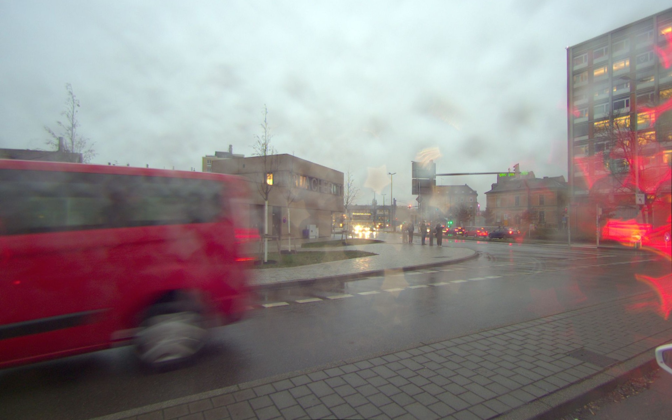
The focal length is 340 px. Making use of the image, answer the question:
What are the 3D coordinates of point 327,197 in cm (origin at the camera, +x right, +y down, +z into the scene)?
(-129, -158, 3894)

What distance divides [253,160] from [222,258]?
3026cm

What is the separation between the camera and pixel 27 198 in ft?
9.52

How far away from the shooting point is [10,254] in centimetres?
276

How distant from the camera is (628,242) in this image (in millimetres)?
24220

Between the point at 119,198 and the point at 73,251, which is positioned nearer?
the point at 73,251

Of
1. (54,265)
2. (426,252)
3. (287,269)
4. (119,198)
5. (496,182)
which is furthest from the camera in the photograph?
(496,182)

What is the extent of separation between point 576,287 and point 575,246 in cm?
2278

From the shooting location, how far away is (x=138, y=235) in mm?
3272

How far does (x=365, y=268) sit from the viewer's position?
33.9 ft

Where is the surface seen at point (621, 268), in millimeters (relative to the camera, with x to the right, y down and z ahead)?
(20047, 3825, 24448)

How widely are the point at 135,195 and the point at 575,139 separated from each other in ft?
285

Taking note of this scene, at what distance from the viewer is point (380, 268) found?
1045cm

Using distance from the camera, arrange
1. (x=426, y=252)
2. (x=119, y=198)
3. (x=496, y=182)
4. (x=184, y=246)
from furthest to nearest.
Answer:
(x=496, y=182), (x=426, y=252), (x=184, y=246), (x=119, y=198)

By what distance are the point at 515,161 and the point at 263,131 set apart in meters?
22.9

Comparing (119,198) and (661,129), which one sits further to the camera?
(661,129)

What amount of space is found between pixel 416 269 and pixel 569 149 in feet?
259

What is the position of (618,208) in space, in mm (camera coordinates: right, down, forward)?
(19980, -299, 24561)

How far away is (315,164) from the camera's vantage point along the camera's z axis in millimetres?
36596

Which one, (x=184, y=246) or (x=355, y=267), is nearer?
(x=184, y=246)

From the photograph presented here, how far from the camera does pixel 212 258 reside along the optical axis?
3.65 m

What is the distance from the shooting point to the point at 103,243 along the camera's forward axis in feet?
10.2

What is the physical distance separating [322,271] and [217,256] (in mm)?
6149
